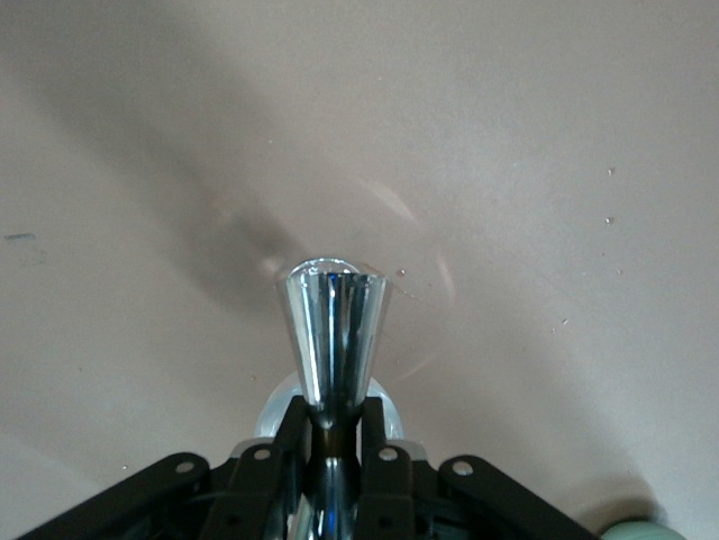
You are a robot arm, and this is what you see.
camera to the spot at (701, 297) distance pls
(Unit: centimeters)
37.6 centimeters
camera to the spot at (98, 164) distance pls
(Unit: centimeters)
28.2 centimeters
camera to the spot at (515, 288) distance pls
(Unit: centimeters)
35.6 centimeters
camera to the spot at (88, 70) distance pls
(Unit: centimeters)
25.5 centimeters
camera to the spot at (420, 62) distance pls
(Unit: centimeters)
26.8 centimeters
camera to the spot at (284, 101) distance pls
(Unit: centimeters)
27.3 centimeters
